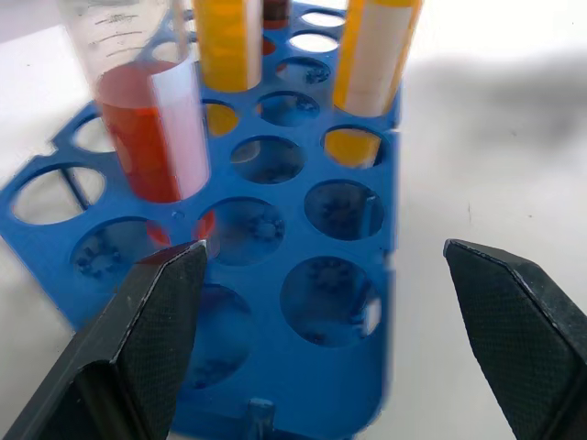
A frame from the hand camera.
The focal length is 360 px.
* **camera range to pixel 12,206:** 118 mm
* **pixel 335,129 camera depth:** 159 mm
* **depth of pixel 70,287:** 100 mm
* **more remote of pixel 503,126 and pixel 308,353:** pixel 503,126
* **pixel 145,294 distance from lens:** 66 mm
* **range to pixel 308,140:** 150 mm
* **range pixel 503,126 to pixel 308,353:** 234 mm
